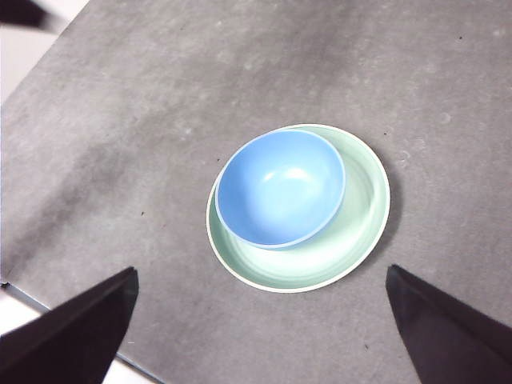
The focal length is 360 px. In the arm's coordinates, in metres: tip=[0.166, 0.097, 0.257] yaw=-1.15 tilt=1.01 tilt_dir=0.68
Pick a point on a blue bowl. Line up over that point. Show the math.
Blue bowl: pixel (280, 191)
Spot straight below the gripper: (363, 371)
Gap right in the picture ≈ -0.066 m
Gap up in the picture ≈ 0.191 m
Picture right, in the arm's axes = (cos(yaw), sin(yaw)) = (cos(-1.15), sin(-1.15)) = (0.408, -0.913)
Picture up, in the arm's axes = (-sin(yaw), cos(yaw)) = (0.913, 0.408)
Move = gap right × picture right + gap up × picture up = -0.066 × (0.408, -0.913) + 0.191 × (0.913, 0.408) = (0.147, 0.138) m
New position = tip + move = (0.166, 0.097) + (0.147, 0.138) = (0.313, 0.235) m
Distance to move = √(0.147² + 0.138²) = 0.202 m
Lined up before moving (within 0.02 m)? 0.202 ≥ 0.02, so no
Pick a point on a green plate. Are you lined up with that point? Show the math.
Green plate: pixel (321, 260)
Spot straight below the gripper: (363, 371)
Gap right in the picture ≈ -0.026 m
Gap up in the picture ≈ 0.101 m
Picture right, in the arm's axes = (cos(yaw), sin(yaw)) = (cos(-1.15), sin(-1.15)) = (0.408, -0.913)
Picture up, in the arm's axes = (-sin(yaw), cos(yaw)) = (0.913, 0.408)
Move = gap right × picture right + gap up × picture up = -0.026 × (0.408, -0.913) + 0.101 × (0.913, 0.408) = (0.082, 0.065) m
New position = tip + move = (0.166, 0.097) + (0.082, 0.065) = (0.248, 0.162) m
Distance to move = √(0.082² + 0.065²) = 0.105 m
Lined up (within 0.02 m)? 0.105 ≥ 0.02, so no
